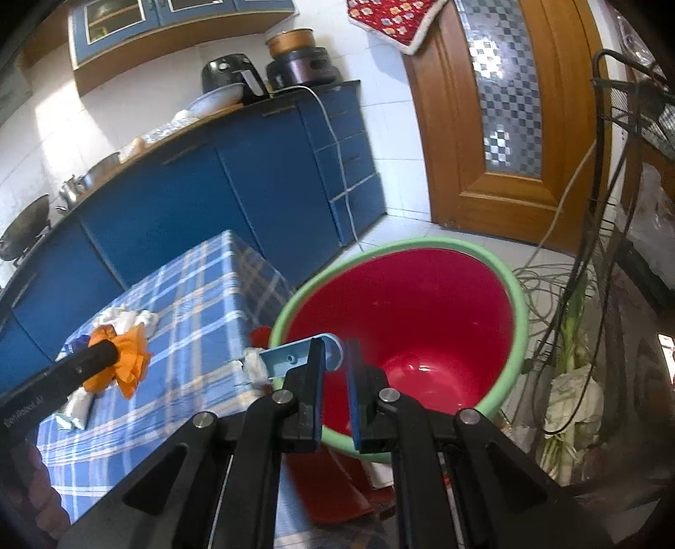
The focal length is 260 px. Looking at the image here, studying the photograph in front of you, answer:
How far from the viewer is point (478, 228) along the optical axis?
1.074 meters

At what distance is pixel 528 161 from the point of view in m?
0.740

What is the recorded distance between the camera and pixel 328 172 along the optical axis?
1.057 meters

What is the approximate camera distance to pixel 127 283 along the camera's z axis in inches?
22.88

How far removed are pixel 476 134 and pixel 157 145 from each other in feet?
3.649

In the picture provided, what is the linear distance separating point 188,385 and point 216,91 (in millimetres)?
831

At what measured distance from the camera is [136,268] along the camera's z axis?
597 millimetres

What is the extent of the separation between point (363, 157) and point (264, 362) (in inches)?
49.58

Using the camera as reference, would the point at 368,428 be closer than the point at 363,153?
Yes

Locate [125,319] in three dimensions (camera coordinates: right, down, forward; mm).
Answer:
(-281, 54, 261)

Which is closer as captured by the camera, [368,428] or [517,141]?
[368,428]

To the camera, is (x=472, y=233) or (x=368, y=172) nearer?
(x=472, y=233)

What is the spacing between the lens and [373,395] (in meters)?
0.079

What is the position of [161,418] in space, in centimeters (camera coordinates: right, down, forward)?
(-16.2, 13.0, 17.6)

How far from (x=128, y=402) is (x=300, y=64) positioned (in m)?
1.222

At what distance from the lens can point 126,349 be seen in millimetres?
135

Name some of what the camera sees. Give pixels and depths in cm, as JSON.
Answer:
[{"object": "red bin", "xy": [405, 321], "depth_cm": 37.9}]

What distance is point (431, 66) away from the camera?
0.699 meters
